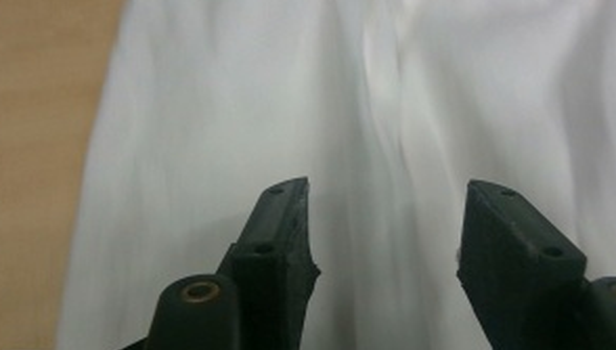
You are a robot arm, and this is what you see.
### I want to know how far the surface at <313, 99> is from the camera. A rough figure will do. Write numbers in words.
seven inches

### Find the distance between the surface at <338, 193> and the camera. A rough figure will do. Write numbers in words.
six inches

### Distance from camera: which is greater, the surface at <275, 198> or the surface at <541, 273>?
the surface at <275, 198>

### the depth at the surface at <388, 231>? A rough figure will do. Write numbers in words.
six inches

